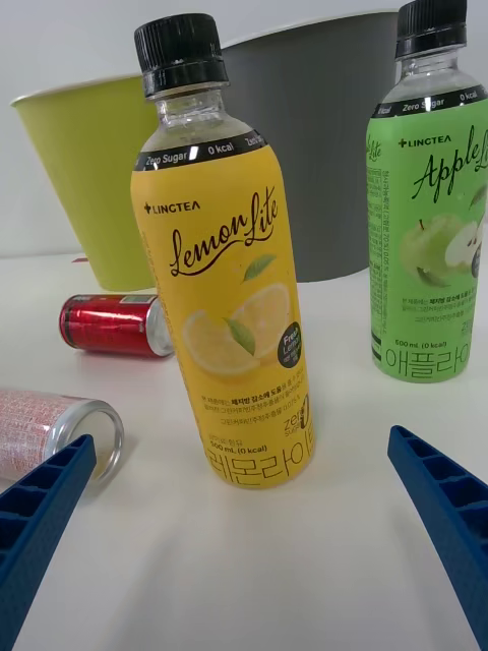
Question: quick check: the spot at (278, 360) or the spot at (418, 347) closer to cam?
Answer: the spot at (278, 360)

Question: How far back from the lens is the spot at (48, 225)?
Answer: approx. 72.7 cm

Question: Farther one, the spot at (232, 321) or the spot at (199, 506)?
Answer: the spot at (199, 506)

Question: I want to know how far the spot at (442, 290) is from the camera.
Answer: approx. 22.6 cm

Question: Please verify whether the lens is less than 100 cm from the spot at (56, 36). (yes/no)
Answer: yes

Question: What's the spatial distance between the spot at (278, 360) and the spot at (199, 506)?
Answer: approx. 9.3 cm

